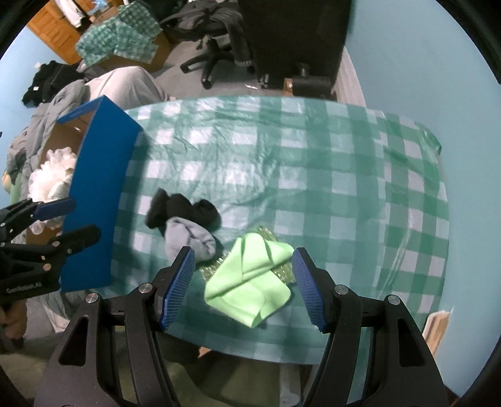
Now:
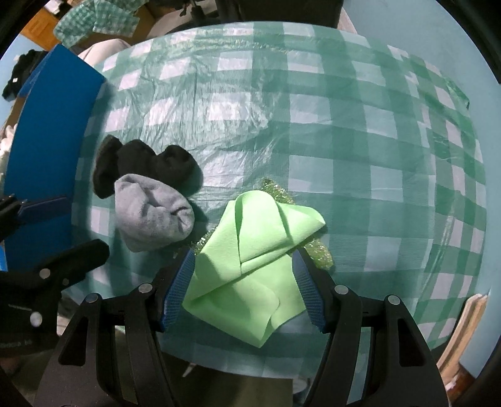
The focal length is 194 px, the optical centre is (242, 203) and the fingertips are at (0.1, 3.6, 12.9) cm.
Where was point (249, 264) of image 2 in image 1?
[247, 275]
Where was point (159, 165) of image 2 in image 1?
[195, 212]
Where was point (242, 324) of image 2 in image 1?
[241, 313]
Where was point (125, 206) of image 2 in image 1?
[175, 237]
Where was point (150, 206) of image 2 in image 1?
[191, 238]
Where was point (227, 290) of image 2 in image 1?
[233, 291]
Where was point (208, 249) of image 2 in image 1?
[223, 265]
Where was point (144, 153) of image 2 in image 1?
[185, 204]
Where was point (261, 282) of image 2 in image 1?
[254, 287]
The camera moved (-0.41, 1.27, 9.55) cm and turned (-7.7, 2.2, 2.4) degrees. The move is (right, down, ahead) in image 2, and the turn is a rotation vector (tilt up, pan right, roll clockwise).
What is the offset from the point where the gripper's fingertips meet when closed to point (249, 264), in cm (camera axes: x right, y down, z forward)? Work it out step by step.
Match in image 1: (247, 275)
Lens distortion: too large to triangulate
Depth by eye ≈ 12.4 cm
Right of the camera ≈ 0.4 cm
Down from the camera ≈ 4.1 cm
Offset = (right, down, depth) - fingertips = (0.4, 4.1, 12.4) - (0.1, 3.6, 12.9) = (0.3, 0.5, -0.5) cm
Between the fingers? yes
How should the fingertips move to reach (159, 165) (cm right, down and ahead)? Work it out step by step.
Match in image 1: (195, 212)
Lens distortion: too large to triangulate
Depth by eye ≈ 13.6 cm
Right of the camera ≈ -6.3 cm
Down from the camera ≈ -2.9 cm
Offset = (right, down, depth) - fingertips = (-6.3, -2.9, 13.6) - (0.1, 3.6, 12.9) = (-6.4, -6.5, 0.7) cm
Between the fingers? no
